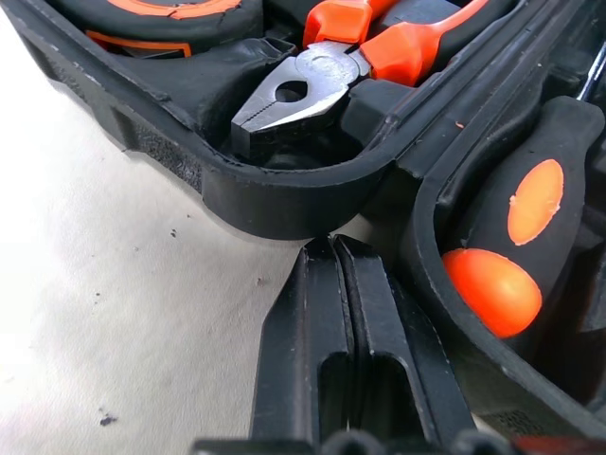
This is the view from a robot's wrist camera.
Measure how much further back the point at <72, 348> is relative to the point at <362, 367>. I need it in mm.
~25 millimeters
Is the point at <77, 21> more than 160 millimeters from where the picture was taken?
no
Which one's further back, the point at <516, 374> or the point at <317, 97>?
the point at <317, 97>
